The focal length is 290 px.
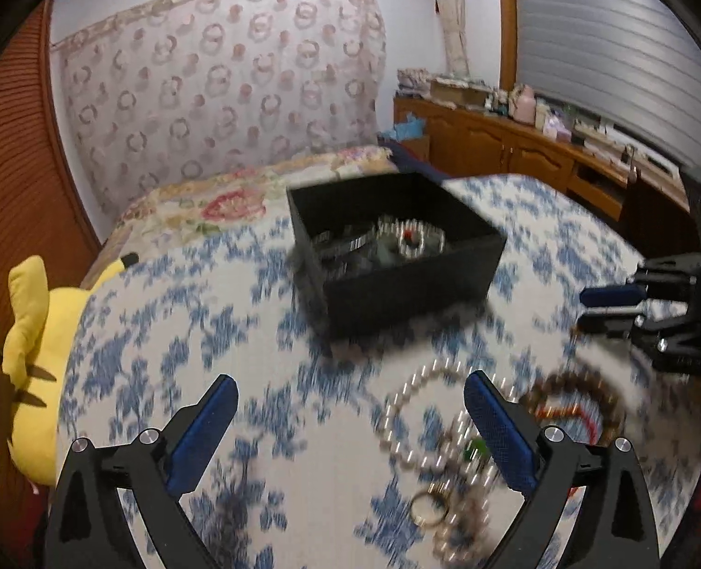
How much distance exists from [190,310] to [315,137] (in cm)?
203.6

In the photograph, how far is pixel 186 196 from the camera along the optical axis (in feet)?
3.538

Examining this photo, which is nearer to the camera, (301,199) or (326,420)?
(326,420)

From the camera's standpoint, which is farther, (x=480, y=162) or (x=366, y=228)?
(x=480, y=162)

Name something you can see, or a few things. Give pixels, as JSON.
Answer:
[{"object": "gold ring", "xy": [429, 509]}]

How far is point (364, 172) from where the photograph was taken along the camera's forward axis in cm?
114.9

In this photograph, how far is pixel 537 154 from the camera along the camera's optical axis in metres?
1.068

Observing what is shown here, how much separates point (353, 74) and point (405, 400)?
220.3 centimetres

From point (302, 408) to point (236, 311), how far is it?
0.096 m

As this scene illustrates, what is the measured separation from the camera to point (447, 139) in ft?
5.257

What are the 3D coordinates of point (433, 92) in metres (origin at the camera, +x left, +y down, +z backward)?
(-0.556, -1.303, -1.559)

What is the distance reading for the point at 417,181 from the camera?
0.845ft

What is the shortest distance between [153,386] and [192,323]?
60 mm

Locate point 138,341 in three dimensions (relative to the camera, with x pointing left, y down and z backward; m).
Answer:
(0.174, 0.045, -0.184)

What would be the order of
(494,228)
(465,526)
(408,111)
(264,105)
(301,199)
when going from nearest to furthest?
(465,526)
(494,228)
(301,199)
(264,105)
(408,111)

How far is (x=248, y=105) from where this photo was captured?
1.568m

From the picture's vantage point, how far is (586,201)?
0.926 meters

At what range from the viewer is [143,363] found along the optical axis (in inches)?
6.68
